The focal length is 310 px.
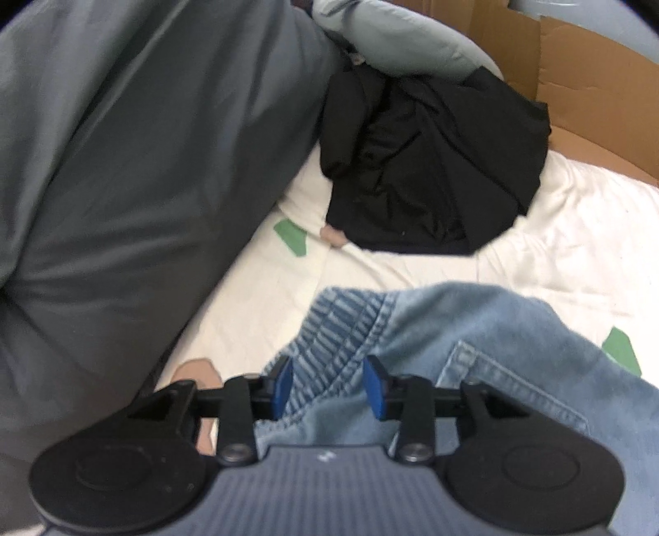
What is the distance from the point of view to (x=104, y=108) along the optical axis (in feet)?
0.521

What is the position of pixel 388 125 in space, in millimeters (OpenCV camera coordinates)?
(64, -168, 288)

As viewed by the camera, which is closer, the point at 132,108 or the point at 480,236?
the point at 132,108

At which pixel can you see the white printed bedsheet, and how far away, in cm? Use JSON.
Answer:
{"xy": [556, 248], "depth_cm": 24.3}

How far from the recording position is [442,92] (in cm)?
24.9

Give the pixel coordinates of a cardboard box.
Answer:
(597,83)

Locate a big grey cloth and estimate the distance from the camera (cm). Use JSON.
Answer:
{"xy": [124, 165], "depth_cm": 18.8}

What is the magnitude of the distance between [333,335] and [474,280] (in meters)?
0.150

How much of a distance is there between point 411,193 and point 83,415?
39.6 centimetres

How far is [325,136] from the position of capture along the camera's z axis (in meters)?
0.299

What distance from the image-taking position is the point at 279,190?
0.324 metres

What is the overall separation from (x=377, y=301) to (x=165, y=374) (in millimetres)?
236

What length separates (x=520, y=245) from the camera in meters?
0.252

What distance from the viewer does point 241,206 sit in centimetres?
29.0

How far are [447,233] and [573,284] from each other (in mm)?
137

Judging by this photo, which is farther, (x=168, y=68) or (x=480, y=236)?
(x=480, y=236)

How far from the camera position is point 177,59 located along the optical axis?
0.606ft

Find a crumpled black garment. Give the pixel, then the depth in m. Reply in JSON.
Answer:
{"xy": [433, 165], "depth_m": 0.271}

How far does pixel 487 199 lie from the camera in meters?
0.254

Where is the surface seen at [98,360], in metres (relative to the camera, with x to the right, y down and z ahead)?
(-0.196, 0.063, 0.204)

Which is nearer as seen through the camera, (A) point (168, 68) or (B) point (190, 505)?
(B) point (190, 505)
